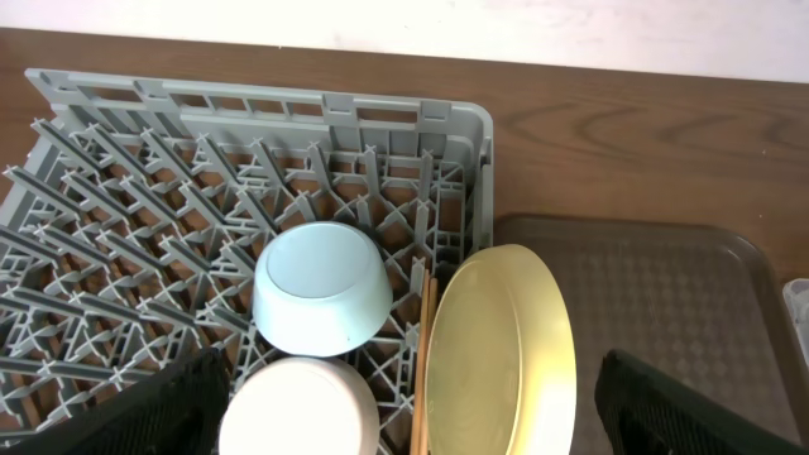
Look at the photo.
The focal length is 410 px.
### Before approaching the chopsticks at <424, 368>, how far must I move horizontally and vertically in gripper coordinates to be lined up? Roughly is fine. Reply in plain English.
Move 1 cm right and 20 cm down.

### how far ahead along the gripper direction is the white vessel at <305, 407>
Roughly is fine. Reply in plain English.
About 13 cm, forward only.

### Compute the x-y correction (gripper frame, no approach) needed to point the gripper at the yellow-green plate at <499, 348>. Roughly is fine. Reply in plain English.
Move 5 cm right and 10 cm down.

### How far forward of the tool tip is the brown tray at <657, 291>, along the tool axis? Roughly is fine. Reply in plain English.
About 28 cm.

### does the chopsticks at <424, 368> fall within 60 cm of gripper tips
yes

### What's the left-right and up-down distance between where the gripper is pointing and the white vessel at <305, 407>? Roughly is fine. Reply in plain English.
Roughly 7 cm left and 17 cm down.

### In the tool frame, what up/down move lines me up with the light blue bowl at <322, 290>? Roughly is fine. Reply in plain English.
It's 10 cm down in the gripper's frame.

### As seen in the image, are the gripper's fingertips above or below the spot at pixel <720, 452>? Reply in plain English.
The gripper's fingertips appear above the spot at pixel <720, 452> in the image.

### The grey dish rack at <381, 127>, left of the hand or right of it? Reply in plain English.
Pretty sure it's left.

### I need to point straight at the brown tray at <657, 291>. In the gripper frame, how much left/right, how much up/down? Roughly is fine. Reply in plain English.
Go 26 cm right and 17 cm down.

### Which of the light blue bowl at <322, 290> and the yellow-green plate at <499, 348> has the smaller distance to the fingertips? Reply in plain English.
The nearer one: the yellow-green plate.

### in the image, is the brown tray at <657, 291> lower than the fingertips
No.

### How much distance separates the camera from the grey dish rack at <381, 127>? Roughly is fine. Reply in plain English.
It's 43 cm away.

